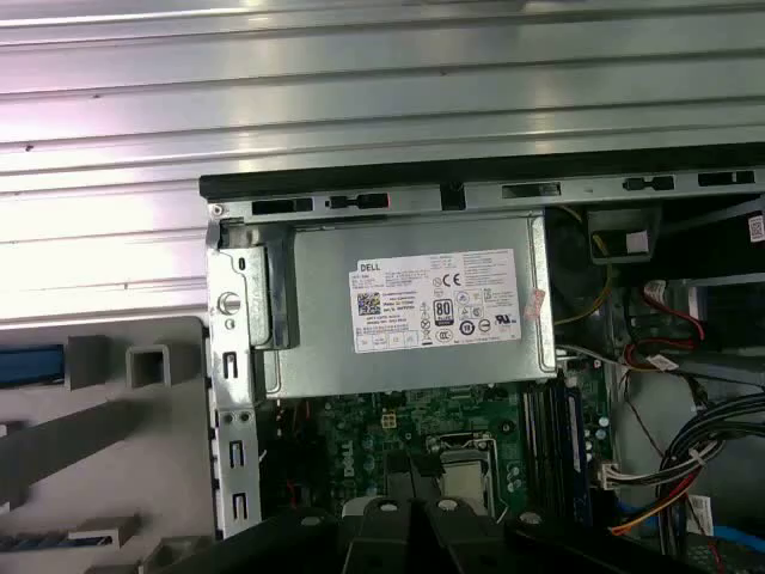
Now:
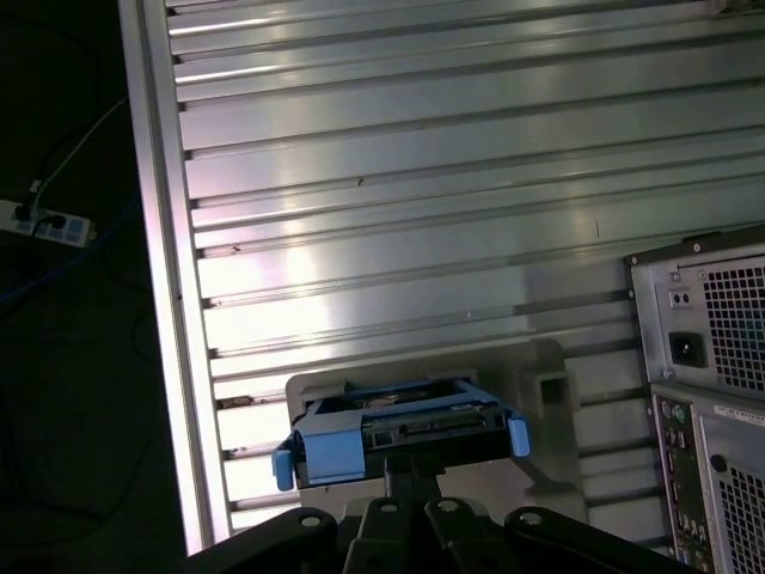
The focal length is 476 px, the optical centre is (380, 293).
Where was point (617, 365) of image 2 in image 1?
hidden
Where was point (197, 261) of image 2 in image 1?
out of view
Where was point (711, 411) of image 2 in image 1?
hidden
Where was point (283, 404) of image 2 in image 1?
out of view
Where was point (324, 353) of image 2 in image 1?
out of view
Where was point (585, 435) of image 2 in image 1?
hidden
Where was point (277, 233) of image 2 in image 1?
out of view
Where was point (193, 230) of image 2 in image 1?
out of view
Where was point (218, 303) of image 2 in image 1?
out of view
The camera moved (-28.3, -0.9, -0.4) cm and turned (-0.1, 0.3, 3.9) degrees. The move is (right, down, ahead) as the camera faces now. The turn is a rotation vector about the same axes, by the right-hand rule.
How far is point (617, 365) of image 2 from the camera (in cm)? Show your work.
Match in image 1: hidden, so can't triangulate
Depth by eye ~ 37.7 cm
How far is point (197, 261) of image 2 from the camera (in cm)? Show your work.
Match in image 1: out of view, so can't triangulate
Depth by eye ~ 37.5 cm
